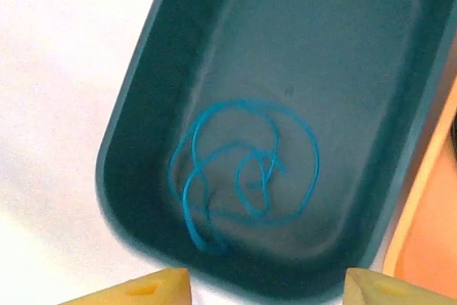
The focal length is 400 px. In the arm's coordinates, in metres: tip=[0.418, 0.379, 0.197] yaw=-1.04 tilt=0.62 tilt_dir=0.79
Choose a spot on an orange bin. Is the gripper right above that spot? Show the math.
Orange bin: pixel (438, 248)
Going straight down, the gripper lands at: (314, 231)
Offset right in the image ~ 0.077 m
Offset up in the image ~ -0.008 m
Image right, in the arm's axes = (cos(yaw), sin(yaw)) = (cos(-1.04), sin(-1.04)) = (0.506, -0.862)
Image up, in the arm's axes = (-sin(yaw), cos(yaw)) = (0.862, 0.506)
Move = offset right * image right + offset up * image up = 0.077 * (0.506, -0.862) + (-0.008) * (0.862, 0.506) = (0.032, -0.070) m
New position = tip + move = (0.418, 0.379) + (0.032, -0.070) = (0.450, 0.309) m
Length of the move = sqrt(0.032**2 + (-0.070)**2) = 0.077 m
Lined up (within 0.02 m)? 0.077 >= 0.02, so no
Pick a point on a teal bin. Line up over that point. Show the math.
Teal bin: pixel (427, 104)
Going straight down, the gripper lands at: (314, 231)
Offset right in the image ~ 0.061 m
Offset up in the image ~ 0.069 m
Image right, in the arm's axes = (cos(yaw), sin(yaw)) = (cos(-1.04), sin(-1.04)) = (0.506, -0.862)
Image up, in the arm's axes = (-sin(yaw), cos(yaw)) = (0.862, 0.506)
Move = offset right * image right + offset up * image up = 0.061 * (0.506, -0.862) + 0.069 * (0.862, 0.506) = (0.090, -0.018) m
New position = tip + move = (0.418, 0.379) + (0.090, -0.018) = (0.508, 0.361) m
Length of the move = sqrt(0.090**2 + (-0.018)**2) = 0.092 m
Lined up already (within 0.02 m)? 0.092 >= 0.02, so no
